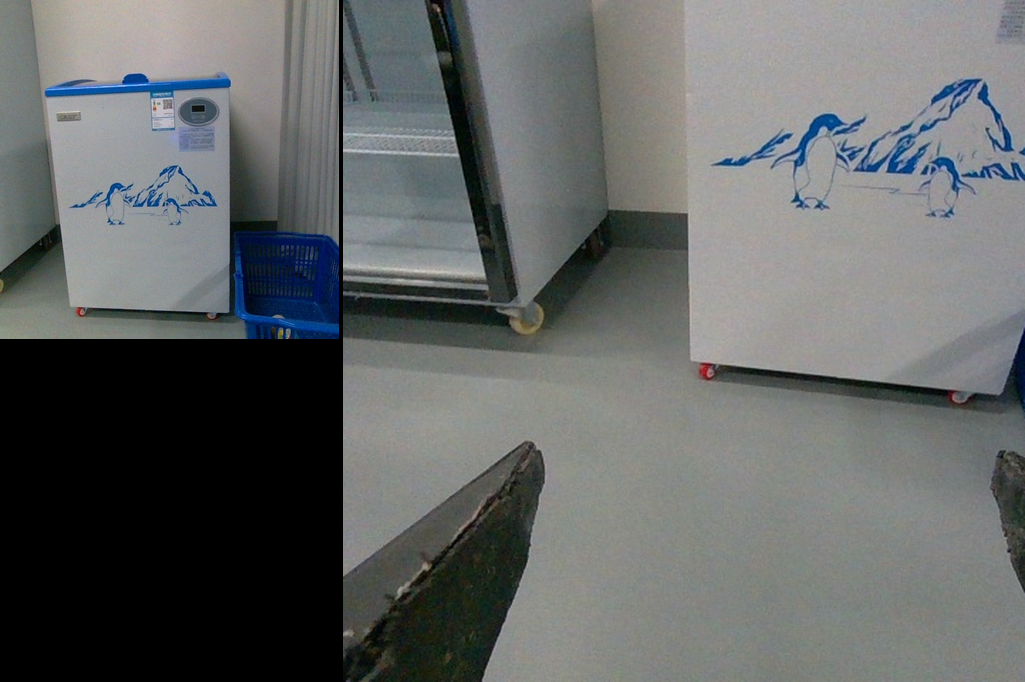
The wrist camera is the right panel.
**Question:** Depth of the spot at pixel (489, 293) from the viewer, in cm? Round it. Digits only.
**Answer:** 95

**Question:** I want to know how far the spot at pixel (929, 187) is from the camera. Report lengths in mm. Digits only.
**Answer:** 716

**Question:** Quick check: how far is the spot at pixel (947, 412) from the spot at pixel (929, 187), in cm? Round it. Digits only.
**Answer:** 38

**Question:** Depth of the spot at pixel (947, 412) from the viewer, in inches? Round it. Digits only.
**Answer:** 35

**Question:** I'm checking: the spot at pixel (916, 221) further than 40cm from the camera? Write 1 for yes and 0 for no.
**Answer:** 1

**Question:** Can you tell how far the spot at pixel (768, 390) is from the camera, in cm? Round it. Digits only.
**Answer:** 95

